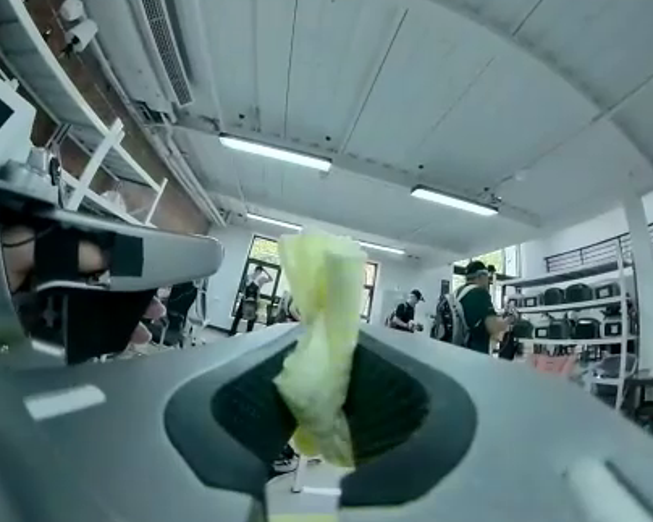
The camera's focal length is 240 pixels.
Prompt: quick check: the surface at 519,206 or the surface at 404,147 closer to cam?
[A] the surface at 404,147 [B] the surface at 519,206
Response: A

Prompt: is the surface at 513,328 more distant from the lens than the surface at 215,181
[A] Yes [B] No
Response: B

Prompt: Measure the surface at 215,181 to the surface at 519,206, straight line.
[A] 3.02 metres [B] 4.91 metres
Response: B

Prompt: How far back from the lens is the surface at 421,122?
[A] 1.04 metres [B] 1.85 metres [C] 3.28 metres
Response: B

